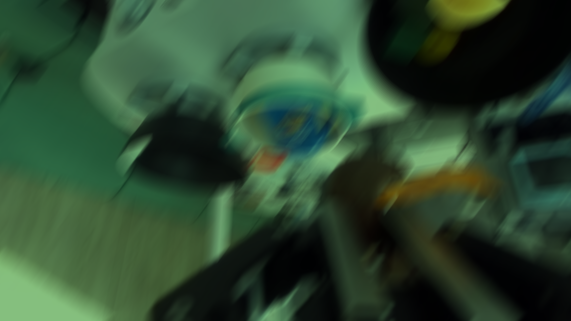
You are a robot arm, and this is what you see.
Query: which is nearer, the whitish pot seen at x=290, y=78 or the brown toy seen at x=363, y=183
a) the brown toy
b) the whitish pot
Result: a
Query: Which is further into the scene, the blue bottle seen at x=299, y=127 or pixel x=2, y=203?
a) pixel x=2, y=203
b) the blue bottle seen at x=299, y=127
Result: a
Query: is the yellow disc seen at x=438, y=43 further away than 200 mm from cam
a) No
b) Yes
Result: b
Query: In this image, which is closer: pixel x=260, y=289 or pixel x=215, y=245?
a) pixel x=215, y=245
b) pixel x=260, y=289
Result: b
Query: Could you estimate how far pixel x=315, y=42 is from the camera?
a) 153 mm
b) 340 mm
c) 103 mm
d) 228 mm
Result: b
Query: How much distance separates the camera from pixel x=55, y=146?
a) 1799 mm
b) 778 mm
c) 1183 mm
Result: a
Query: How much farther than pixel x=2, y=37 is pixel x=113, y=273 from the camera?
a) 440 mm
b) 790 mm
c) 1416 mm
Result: b
